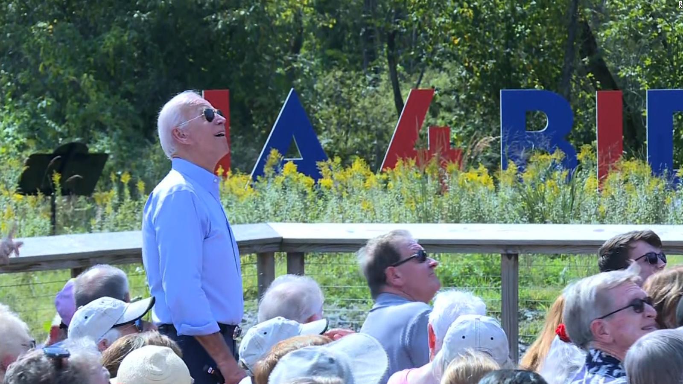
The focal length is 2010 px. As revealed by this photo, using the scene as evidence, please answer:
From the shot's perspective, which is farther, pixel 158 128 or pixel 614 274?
pixel 158 128

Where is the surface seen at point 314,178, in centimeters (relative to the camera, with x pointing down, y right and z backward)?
(-18, -34, -2552)

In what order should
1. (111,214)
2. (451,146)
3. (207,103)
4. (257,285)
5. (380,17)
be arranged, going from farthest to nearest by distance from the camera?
(380,17) → (451,146) → (111,214) → (257,285) → (207,103)

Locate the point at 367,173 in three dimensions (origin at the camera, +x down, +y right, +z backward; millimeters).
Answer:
(-197, 280, -21797)

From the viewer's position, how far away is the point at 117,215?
1948 centimetres

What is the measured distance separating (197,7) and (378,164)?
732 centimetres

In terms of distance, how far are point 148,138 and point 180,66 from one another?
1863 mm

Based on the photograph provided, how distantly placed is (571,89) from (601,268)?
30506 mm

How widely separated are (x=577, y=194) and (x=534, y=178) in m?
0.68

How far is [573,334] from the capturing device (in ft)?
18.4

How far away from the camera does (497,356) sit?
17.0 feet

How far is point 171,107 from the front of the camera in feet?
21.6

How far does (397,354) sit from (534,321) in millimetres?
5135

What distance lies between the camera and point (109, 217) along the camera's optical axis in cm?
1947

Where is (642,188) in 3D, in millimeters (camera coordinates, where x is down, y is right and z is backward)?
(-30, 2797, -18672)

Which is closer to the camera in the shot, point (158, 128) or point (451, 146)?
point (158, 128)

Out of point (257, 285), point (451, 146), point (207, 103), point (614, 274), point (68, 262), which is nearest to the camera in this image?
point (614, 274)

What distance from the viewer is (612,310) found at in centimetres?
554

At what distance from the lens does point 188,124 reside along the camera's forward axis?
21.6 ft

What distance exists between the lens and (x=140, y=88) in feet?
134

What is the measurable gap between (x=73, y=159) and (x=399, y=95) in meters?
20.1

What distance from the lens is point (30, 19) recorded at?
41.3 m

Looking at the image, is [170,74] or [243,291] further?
[170,74]
